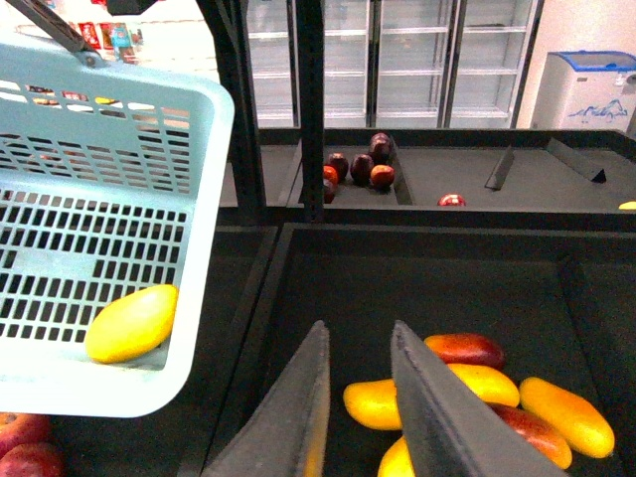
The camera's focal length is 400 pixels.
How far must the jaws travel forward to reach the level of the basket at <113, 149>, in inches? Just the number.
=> 13.7
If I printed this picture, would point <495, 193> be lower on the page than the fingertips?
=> no
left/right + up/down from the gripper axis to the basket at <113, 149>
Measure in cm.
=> 23.4 left, 5.7 down
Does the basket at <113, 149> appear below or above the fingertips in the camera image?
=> above
